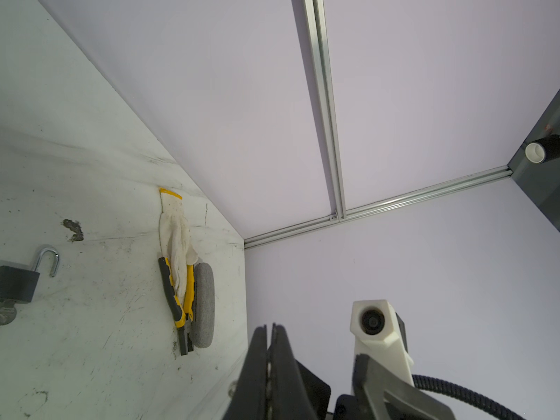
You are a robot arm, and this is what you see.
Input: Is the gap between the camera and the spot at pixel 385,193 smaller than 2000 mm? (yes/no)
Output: Yes
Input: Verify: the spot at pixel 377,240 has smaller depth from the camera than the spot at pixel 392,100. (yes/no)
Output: No
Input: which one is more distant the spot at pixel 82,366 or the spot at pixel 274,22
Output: The spot at pixel 274,22
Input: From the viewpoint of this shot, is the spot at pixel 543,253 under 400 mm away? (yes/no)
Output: No
